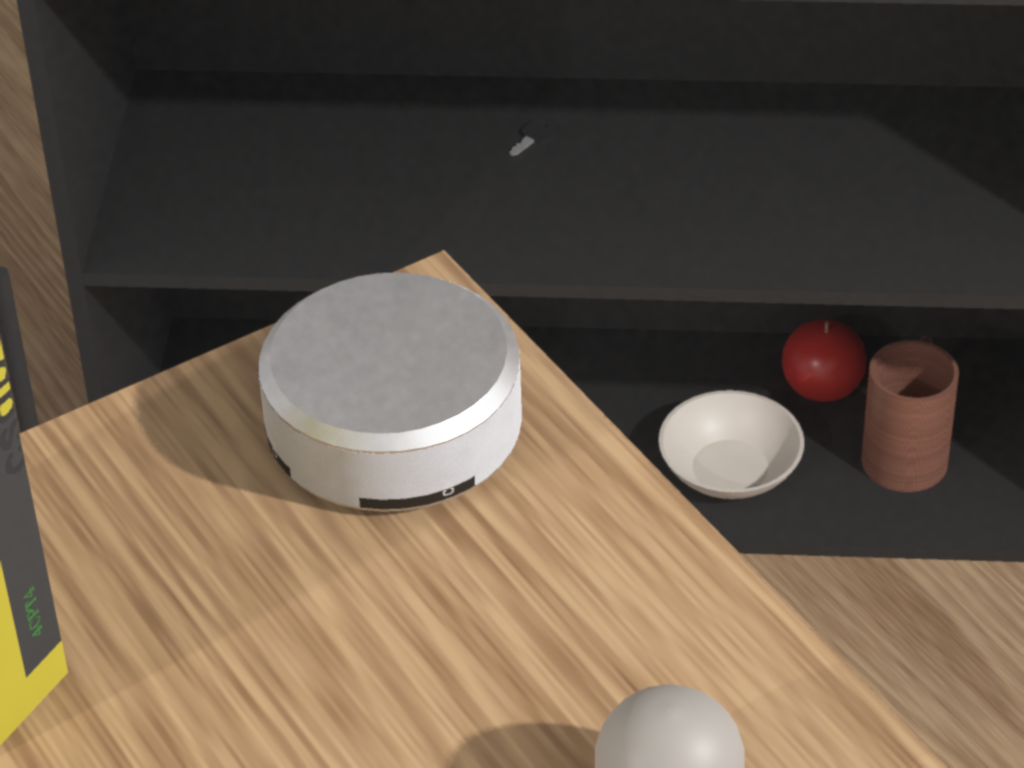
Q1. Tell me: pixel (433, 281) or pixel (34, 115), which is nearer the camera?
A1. Between pixel (433, 281) and pixel (34, 115), the one more in the foreground is pixel (433, 281).

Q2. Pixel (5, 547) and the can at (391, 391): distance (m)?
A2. Straight-line distance, pixel (5, 547) to the can at (391, 391): 0.15 m.

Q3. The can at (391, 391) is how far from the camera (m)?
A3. The depth at the can at (391, 391) is 0.88 m.

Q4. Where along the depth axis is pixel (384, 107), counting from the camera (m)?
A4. From the lens, pixel (384, 107) is about 2.05 m away.

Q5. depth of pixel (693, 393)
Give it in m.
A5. From where the picture was taken, pixel (693, 393) is about 2.18 m away.

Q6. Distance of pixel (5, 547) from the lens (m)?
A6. From where the picture was taken, pixel (5, 547) is about 0.79 m away.

